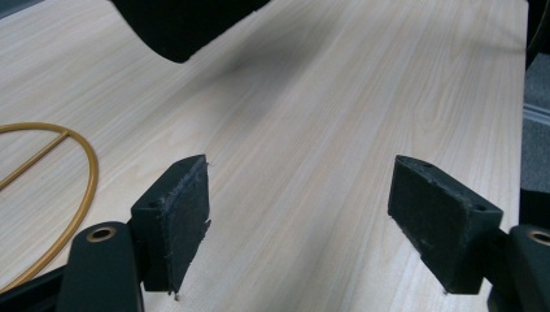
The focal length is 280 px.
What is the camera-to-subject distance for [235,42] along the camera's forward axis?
32.4 centimetres

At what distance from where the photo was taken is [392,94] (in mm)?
268

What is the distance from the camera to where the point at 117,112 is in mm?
254

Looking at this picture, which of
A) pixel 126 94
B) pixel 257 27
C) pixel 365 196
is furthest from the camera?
pixel 257 27

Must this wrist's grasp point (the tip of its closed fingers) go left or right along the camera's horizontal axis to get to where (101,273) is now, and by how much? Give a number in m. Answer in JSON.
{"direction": "left", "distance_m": 0.043}

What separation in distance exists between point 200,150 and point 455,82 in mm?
256

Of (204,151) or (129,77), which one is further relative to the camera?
(129,77)

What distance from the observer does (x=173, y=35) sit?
196 mm

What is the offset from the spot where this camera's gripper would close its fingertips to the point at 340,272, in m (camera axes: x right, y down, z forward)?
(0.030, 0.063, 0.056)

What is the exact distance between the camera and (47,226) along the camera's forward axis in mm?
188

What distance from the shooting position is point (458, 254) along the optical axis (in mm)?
73

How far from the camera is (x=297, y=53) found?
1.014 ft

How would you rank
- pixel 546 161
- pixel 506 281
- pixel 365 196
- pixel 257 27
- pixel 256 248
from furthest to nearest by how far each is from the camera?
pixel 546 161 → pixel 257 27 → pixel 365 196 → pixel 256 248 → pixel 506 281

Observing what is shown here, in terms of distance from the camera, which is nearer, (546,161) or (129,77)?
(129,77)

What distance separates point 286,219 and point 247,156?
0.200 ft

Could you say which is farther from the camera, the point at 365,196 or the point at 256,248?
the point at 365,196

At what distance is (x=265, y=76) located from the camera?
286 mm

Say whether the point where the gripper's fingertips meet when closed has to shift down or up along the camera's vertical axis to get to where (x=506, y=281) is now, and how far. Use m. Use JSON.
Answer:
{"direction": "down", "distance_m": 0.022}

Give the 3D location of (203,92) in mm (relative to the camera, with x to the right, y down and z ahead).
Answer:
(-69, -61, 270)

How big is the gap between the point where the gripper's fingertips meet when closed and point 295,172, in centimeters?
10.1

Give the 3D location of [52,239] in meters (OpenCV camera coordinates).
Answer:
(-0.146, 0.055, 0.183)

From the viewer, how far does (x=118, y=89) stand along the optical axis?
274 mm

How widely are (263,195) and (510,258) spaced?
0.499 feet

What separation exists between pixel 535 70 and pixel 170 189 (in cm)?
196.3

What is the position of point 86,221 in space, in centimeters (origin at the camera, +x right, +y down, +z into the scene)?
(-12.9, 4.5, 19.1)

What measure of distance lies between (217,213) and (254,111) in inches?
4.05

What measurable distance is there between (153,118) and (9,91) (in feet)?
0.508
